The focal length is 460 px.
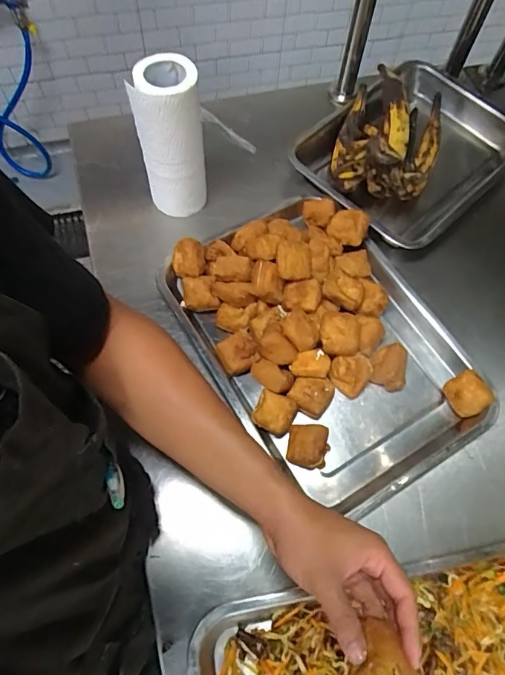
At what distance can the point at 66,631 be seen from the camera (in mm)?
313

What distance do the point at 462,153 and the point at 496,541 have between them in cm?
64.7

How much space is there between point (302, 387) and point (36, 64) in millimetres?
1727

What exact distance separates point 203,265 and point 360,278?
8.67 inches

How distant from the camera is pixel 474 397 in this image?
571 mm

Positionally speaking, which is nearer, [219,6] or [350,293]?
[350,293]

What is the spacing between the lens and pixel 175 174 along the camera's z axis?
0.629 meters

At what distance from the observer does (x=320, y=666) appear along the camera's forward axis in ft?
1.503

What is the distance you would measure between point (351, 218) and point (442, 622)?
1.647 ft

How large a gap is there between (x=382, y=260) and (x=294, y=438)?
30.5 cm

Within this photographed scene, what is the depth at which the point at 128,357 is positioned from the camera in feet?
1.349

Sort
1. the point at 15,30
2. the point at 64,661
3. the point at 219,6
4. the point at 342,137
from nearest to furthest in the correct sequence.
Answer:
1. the point at 64,661
2. the point at 342,137
3. the point at 15,30
4. the point at 219,6

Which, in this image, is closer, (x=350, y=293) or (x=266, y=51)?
(x=350, y=293)

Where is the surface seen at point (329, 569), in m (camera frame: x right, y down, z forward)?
(0.058, 0.175, 0.346)

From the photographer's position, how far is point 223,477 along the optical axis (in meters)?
0.397

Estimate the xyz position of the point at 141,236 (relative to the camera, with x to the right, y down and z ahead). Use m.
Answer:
(-0.178, -0.161, 0.738)

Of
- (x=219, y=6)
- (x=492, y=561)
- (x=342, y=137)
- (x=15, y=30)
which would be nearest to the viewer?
(x=492, y=561)

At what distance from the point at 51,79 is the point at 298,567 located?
195.2 cm

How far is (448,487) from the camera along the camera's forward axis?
0.562 metres

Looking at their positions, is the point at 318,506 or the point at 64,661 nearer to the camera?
the point at 64,661

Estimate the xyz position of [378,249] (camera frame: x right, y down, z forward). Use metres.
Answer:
(0.189, -0.132, 0.694)

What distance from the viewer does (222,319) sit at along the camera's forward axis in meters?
0.626

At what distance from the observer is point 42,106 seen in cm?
181.0
